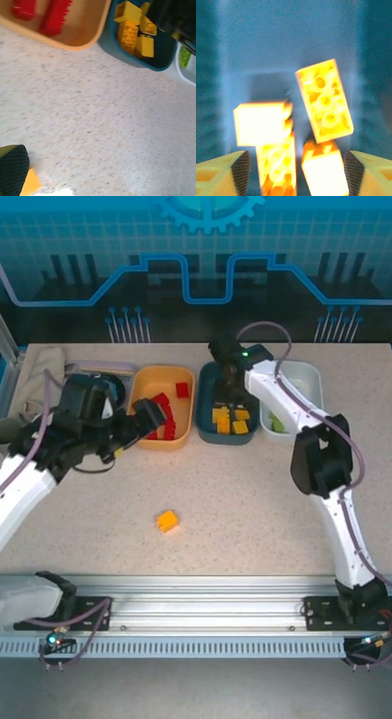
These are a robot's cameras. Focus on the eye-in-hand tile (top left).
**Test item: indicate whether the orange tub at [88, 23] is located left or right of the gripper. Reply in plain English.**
For alignment with the orange tub at [88, 23], the direction of travel is left.

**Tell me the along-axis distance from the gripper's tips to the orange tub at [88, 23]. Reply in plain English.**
Looking down the gripper's axis, the fingertips are behind the orange tub at [88, 23] by 10.4 in.

